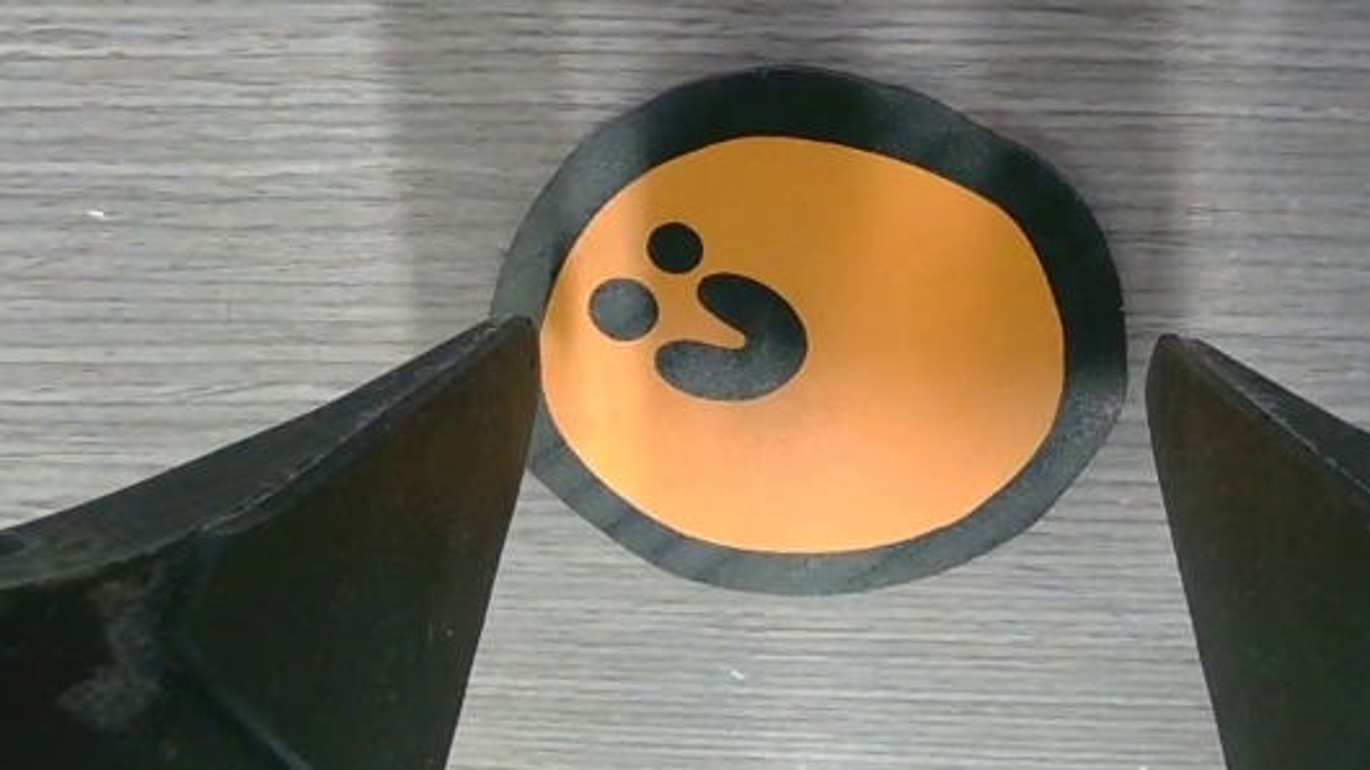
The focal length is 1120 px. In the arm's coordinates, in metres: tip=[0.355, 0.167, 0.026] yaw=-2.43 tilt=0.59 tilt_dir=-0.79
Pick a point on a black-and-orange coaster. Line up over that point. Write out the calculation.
Black-and-orange coaster: pixel (812, 280)
Where the gripper would land: (837, 325)
Gap right in the image ~ -0.003 m
Gap up in the image ~ 0.007 m
Image right, in the arm's axes = (cos(yaw), sin(yaw)) = (cos(-2.43), sin(-2.43)) = (-0.757, -0.653)
Image up, in the arm's axes = (-sin(yaw), cos(yaw)) = (0.653, -0.757)
Move = gap right * image right + gap up * image up = -0.003 * (-0.757, -0.653) + 0.007 * (0.653, -0.757) = (0.007, -0.003) m
Goal = tip + move = (0.355, 0.167) + (0.007, -0.003) = (0.362, 0.164) m
Length of the move = sqrt(0.007**2 + (-0.003)**2) = 0.008 m
Already lined up (within 0.02 m)? 0.008 < 0.02, so yes
